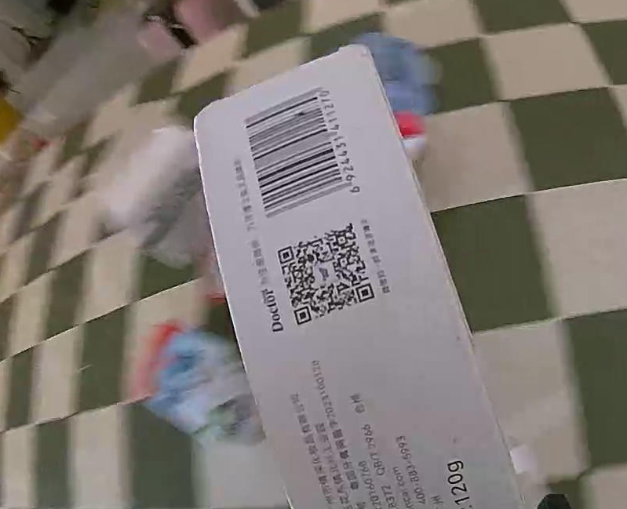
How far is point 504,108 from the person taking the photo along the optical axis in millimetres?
301

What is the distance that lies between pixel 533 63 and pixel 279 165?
11.17 inches

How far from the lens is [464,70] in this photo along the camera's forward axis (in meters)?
0.331

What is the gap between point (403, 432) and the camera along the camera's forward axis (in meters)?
0.090

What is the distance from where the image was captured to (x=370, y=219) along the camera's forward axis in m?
0.103

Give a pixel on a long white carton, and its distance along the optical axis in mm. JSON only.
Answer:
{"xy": [367, 380], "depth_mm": 95}

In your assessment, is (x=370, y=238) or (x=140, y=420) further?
(x=140, y=420)

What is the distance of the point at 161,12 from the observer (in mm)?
1162

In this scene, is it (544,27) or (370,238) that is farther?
(544,27)

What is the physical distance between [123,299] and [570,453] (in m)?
0.342

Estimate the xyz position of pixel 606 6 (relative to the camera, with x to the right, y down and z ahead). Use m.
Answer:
(0.222, -0.230, 0.319)

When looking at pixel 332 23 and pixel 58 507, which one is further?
pixel 332 23

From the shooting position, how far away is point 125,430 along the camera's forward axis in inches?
12.69

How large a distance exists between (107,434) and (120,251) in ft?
0.511

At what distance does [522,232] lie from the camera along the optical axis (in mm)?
254

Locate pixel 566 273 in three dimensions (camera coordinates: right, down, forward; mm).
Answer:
(133, 6, 232)

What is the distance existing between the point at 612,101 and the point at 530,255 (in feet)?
0.448

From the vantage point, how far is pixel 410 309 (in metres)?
0.096
